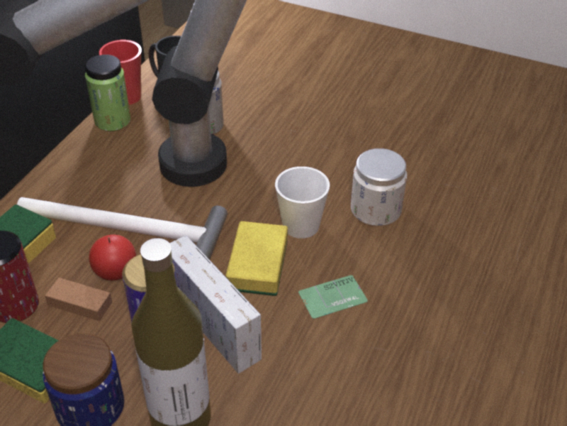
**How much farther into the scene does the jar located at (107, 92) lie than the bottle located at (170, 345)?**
Close to 0.51 m.

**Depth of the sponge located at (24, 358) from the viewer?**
The sponge located at (24, 358) sits about 1.03 m away.

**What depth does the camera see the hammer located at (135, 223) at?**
1.22 m or so.

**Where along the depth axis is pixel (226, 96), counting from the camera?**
It's 1.49 m away.

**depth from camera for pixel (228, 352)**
Somewhere near 1.05 m.

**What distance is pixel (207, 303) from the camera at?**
1.03 m.

